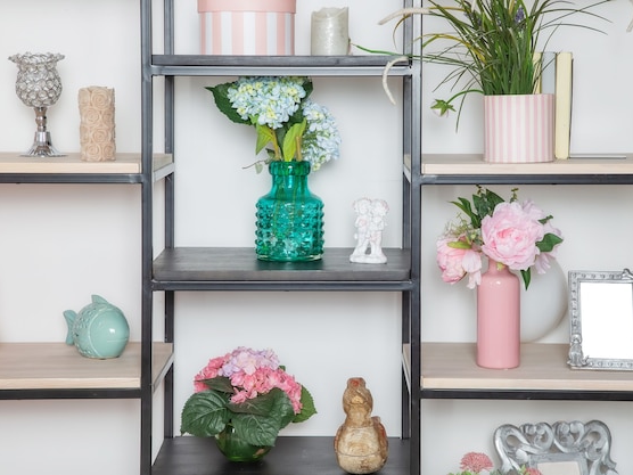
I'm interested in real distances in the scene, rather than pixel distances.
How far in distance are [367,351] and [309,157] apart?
0.54 m

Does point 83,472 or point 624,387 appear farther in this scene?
point 83,472

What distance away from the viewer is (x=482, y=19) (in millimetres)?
2355

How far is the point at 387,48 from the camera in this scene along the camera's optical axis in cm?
270

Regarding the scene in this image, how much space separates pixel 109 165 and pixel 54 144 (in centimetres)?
43

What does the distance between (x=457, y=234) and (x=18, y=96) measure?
3.52 ft

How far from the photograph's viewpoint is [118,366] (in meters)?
2.49

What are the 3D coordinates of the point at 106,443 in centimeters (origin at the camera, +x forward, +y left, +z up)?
(279, 54, -53)

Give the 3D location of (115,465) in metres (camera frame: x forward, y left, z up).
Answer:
(2.80, 0.52, -0.59)

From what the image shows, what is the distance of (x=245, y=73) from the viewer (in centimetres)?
235

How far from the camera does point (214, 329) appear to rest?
109 inches

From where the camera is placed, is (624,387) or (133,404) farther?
(133,404)

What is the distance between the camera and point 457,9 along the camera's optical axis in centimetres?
236

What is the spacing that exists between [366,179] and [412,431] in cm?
68

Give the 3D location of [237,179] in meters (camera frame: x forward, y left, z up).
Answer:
(2.74, 0.20, 0.15)

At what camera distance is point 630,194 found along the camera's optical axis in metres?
2.75

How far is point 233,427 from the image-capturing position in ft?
8.20

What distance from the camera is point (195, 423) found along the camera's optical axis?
8.13 feet

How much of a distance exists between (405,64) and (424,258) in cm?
59

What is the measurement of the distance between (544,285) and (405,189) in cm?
41
